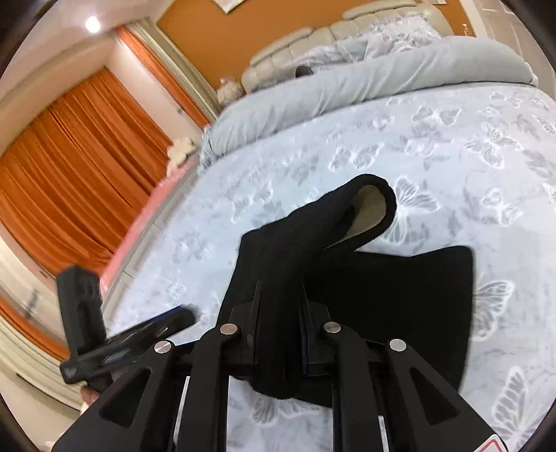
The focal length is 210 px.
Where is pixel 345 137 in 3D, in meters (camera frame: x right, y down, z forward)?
(0.179, -0.264, 0.527)

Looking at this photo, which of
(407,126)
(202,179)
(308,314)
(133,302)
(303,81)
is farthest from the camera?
(202,179)

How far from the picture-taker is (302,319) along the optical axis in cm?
8.3

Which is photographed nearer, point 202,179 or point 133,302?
point 133,302

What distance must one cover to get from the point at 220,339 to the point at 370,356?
54mm

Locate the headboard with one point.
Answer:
(312, 41)

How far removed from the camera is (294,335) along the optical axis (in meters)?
0.080

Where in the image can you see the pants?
(278, 278)

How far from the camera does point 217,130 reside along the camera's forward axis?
1087mm

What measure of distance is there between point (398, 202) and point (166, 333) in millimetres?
345

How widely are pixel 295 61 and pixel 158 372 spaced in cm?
147.1

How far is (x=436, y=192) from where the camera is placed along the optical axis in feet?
0.859

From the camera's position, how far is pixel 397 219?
282mm

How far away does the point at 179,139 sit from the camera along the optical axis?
2.114m

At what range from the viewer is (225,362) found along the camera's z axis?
0.211ft

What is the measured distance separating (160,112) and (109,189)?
99.4 cm

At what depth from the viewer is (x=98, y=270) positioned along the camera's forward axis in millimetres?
1505

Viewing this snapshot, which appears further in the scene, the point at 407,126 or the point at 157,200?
the point at 157,200

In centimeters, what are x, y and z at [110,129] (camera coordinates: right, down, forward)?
(-182.7, -114.0, 159.6)

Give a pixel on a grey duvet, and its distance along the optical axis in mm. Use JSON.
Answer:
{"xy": [365, 80], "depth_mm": 583}
